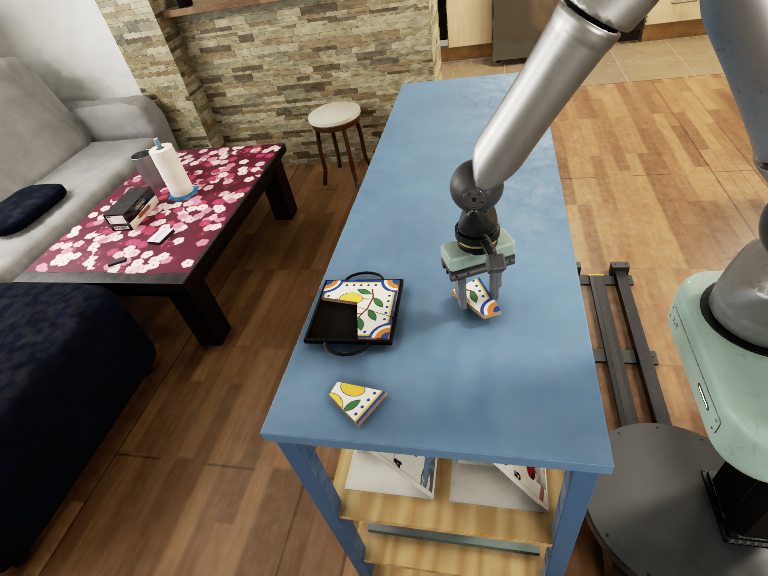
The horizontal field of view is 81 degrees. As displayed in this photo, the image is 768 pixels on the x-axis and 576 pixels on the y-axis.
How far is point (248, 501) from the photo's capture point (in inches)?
58.36

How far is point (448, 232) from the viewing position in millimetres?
1015

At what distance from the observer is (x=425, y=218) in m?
1.07

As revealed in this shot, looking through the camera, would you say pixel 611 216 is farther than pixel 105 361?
Yes

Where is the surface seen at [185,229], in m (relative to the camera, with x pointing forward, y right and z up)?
(2.006, -0.878, 0.259)

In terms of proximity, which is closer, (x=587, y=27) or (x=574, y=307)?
(x=587, y=27)

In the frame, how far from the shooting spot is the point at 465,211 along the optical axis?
67.9 cm

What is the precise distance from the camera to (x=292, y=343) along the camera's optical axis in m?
1.97

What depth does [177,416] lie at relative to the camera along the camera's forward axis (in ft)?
5.84

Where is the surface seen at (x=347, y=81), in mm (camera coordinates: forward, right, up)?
(2782, -224, 1268)

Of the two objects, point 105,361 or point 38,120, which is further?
point 38,120

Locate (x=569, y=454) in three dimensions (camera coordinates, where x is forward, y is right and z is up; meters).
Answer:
(0.609, 0.249, -0.224)

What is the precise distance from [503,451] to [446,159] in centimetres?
86.5

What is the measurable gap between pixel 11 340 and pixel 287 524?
1.12m

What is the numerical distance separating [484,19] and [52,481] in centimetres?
443.5

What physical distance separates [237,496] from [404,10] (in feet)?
8.12

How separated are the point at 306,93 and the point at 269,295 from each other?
1.43m

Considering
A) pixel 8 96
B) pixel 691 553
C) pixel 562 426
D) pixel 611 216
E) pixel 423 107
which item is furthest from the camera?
pixel 8 96

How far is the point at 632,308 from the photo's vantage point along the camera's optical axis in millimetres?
1769

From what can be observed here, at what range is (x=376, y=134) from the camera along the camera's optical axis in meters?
2.99

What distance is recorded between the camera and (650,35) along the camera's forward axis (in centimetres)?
394.4

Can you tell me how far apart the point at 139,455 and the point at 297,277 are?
1.03 m

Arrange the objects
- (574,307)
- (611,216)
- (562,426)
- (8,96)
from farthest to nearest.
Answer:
(8,96)
(611,216)
(574,307)
(562,426)
